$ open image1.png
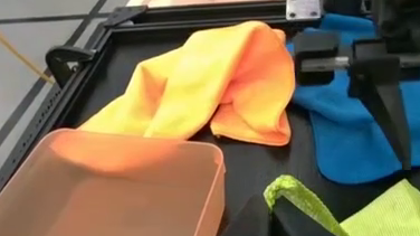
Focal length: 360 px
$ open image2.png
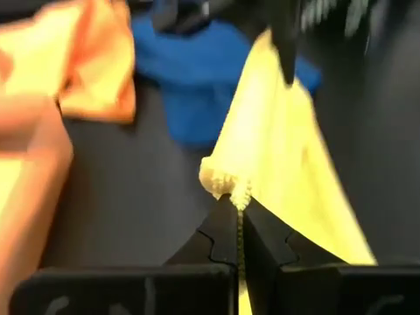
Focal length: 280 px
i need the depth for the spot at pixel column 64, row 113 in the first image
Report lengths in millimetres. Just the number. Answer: 483
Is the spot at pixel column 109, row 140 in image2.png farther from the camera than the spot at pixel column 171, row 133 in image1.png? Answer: No.
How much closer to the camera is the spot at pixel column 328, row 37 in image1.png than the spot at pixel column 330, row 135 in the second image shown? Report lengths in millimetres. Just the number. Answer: 43
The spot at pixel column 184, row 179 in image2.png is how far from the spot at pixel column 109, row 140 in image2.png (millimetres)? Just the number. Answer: 101
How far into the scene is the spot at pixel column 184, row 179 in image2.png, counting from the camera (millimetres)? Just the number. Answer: 280
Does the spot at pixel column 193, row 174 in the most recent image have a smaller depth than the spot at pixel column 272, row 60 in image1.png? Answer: Yes.
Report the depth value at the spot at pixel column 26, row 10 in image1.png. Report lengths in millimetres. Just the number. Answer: 3074
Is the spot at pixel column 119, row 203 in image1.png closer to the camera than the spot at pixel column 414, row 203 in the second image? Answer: No.
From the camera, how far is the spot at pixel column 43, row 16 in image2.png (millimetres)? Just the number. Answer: 346
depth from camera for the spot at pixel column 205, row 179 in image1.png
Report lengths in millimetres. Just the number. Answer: 343
